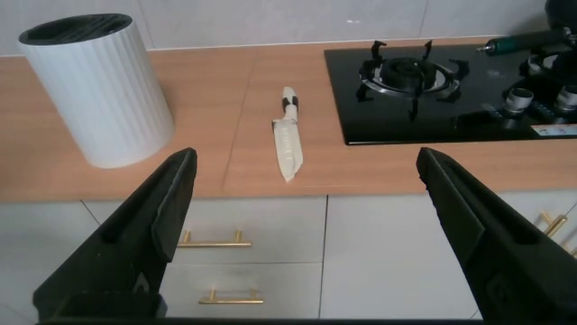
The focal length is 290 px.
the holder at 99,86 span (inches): 9.1
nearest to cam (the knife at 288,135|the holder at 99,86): holder
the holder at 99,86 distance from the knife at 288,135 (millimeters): 280
